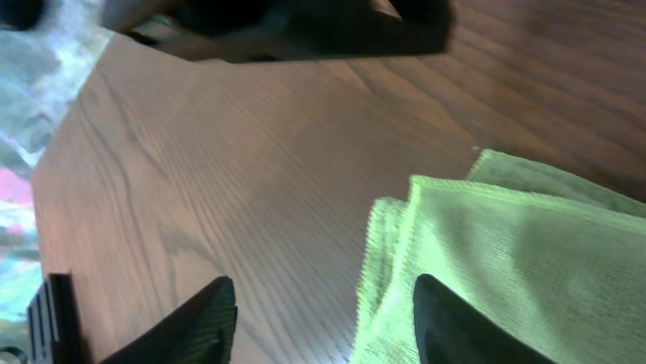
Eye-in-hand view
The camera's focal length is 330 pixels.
Operator: How far back from the lens is the cloth at [526, 237]?
Robot: Estimated at 0.123 metres.
Operator: Does aligning the hand with the cloth at [526, 237] involve moving right?
Robot: yes
